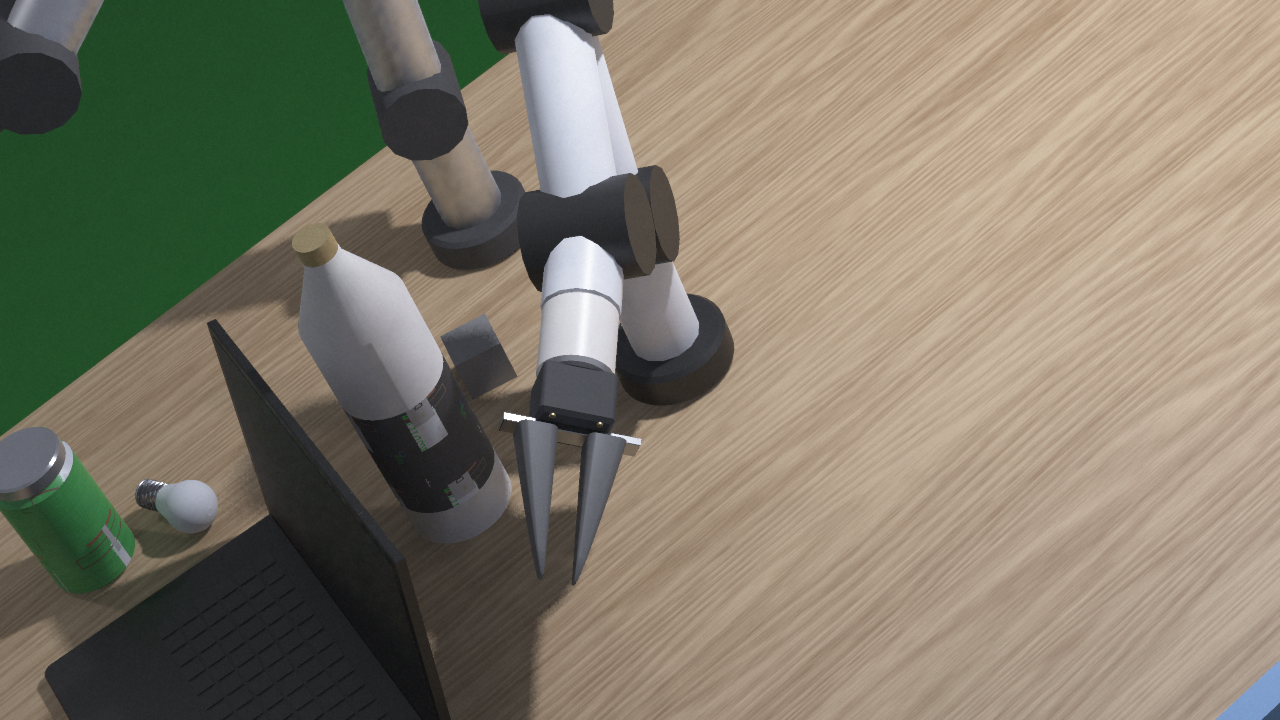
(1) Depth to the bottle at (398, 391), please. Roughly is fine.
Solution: about 1.9 m
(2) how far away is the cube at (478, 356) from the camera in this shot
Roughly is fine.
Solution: about 2.1 m
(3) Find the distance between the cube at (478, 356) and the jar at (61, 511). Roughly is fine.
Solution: about 0.4 m
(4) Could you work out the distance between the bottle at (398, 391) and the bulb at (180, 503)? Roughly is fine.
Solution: about 0.3 m
